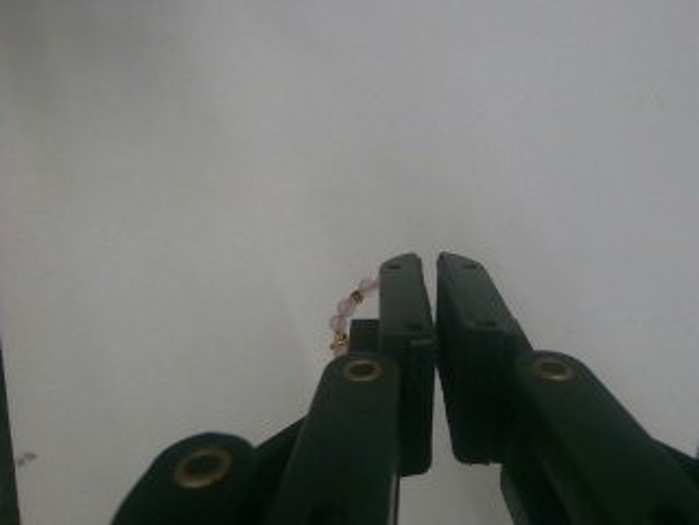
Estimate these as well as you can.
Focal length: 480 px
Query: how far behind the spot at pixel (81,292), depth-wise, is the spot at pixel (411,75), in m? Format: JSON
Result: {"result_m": 0.048}
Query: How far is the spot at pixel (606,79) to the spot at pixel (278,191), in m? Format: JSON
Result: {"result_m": 0.169}
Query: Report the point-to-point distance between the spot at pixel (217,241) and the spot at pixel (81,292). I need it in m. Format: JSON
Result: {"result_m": 0.049}
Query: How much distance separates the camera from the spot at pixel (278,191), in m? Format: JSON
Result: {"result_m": 0.190}
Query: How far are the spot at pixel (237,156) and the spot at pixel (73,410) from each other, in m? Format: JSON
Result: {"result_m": 0.107}
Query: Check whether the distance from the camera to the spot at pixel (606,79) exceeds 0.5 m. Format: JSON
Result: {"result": false}
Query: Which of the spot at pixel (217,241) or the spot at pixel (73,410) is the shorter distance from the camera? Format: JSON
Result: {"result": "spot at pixel (73,410)"}
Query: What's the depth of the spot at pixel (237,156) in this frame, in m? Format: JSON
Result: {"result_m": 0.195}
